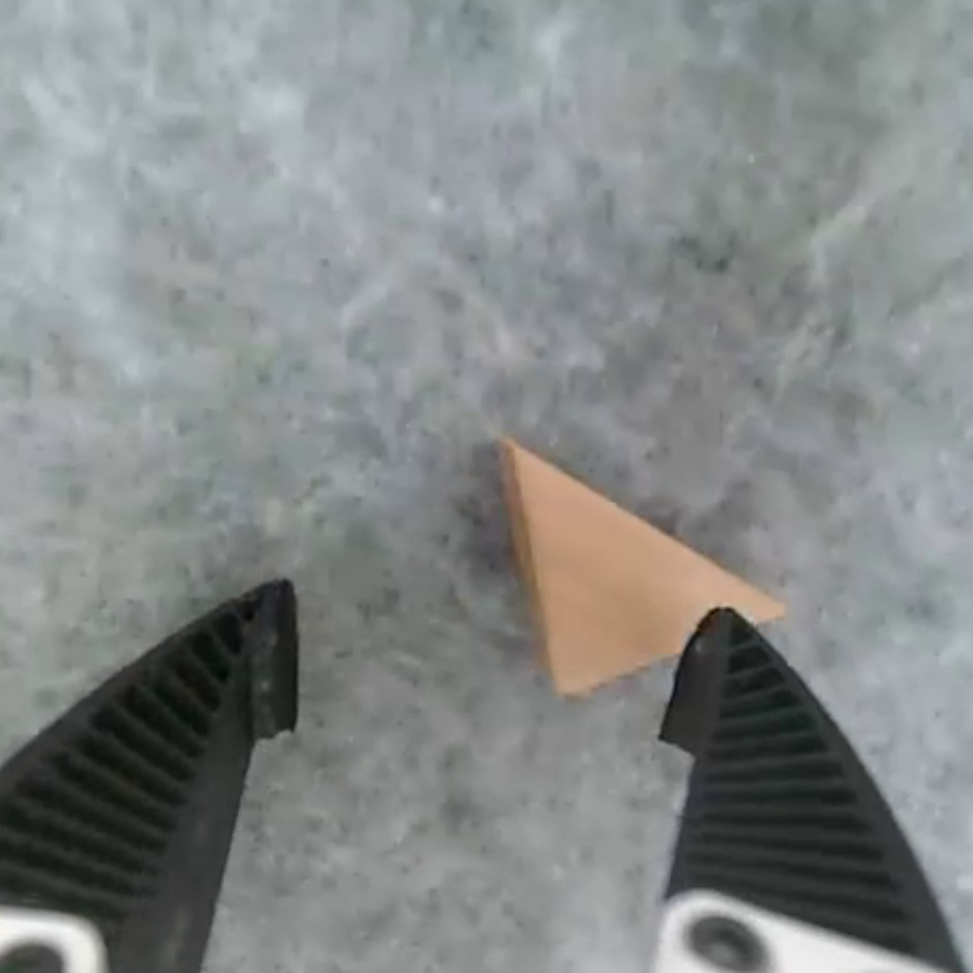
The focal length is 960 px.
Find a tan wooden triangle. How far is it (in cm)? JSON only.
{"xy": [601, 573], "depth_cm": 12.6}
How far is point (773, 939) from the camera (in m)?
0.073
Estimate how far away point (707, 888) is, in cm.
8.2
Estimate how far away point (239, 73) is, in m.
0.106
